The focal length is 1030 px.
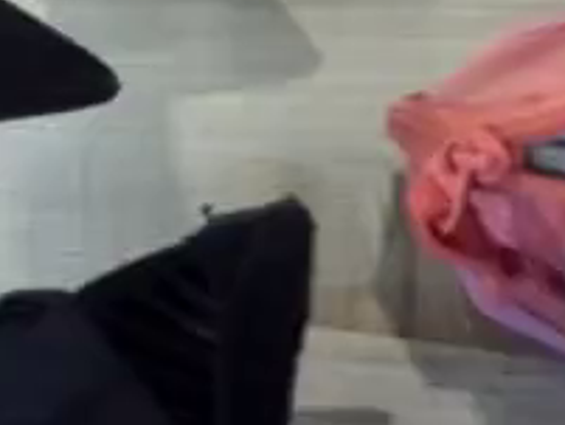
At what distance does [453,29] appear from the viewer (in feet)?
0.885

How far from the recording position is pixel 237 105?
0.304 m

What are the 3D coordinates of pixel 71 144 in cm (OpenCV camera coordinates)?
(-6.5, -2.2, 33.4)

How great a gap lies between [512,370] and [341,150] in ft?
0.251

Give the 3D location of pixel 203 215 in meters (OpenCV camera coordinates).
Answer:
(-0.022, 0.001, 0.313)

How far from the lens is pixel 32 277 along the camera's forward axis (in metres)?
0.346

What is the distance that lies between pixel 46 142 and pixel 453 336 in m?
0.146

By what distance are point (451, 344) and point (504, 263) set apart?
75mm

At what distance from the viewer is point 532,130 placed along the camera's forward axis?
0.195m

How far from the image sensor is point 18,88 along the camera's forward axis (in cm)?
20.7

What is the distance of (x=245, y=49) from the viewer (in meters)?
0.301

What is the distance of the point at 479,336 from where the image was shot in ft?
0.900

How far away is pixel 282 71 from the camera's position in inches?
11.65

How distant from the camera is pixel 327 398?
29.8 centimetres

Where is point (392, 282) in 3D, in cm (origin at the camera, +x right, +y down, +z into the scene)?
(3.1, 1.9, 28.5)
